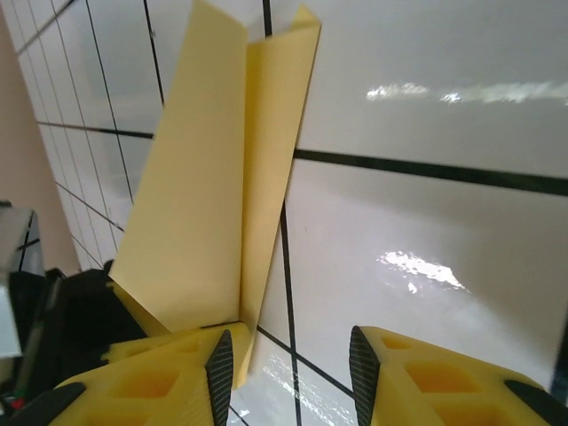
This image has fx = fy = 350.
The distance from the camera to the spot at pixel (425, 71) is 8.8 cm.
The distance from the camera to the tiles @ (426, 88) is 8.9 cm.
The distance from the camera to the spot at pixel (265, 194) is 15.2 cm.
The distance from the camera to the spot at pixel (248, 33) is 13.2 cm.
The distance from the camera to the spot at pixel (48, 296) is 17.2 cm.
